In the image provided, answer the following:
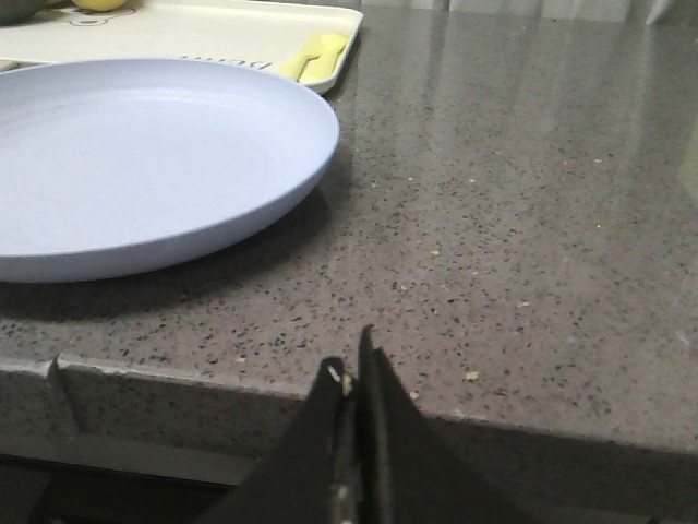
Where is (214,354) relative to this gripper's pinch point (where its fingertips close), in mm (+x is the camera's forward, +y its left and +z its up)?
(69, 48, -4)

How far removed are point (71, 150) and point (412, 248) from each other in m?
0.200

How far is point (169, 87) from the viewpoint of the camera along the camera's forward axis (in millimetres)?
353

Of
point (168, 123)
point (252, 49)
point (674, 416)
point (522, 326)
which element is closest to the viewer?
point (674, 416)

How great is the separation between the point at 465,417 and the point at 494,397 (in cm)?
1.4

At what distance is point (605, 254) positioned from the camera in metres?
0.245

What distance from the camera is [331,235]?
0.249 metres

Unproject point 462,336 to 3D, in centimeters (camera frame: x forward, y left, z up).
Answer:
(19.8, -4.3, -3.2)

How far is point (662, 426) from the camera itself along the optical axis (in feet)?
0.556

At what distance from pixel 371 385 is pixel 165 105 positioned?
30.1cm

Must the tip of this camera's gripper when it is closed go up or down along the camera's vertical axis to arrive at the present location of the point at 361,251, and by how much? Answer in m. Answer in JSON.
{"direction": "up", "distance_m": 0.031}

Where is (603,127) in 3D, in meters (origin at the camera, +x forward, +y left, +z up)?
(0.375, -0.179, 0.084)

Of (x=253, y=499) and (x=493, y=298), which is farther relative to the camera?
(x=493, y=298)

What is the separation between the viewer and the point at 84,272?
19.4 centimetres

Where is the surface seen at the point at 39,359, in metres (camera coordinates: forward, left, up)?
(0.181, 0.102, -0.037)

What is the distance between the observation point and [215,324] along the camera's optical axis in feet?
0.648

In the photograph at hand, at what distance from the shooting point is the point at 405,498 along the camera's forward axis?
0.065m

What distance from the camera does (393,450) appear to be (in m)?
0.077

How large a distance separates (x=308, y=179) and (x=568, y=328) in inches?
4.68

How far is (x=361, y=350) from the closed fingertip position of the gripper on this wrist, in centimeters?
5.4

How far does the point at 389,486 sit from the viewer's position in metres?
0.069

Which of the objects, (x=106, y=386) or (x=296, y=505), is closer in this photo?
(x=296, y=505)

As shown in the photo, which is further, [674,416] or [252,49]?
[252,49]

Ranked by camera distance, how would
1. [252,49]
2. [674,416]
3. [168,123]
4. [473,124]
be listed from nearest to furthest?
[674,416] < [168,123] < [473,124] < [252,49]

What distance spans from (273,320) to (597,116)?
12.09 inches

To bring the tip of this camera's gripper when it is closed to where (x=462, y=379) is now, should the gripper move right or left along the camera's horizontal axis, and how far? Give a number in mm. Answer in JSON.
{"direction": "right", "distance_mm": 37}

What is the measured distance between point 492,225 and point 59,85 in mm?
275
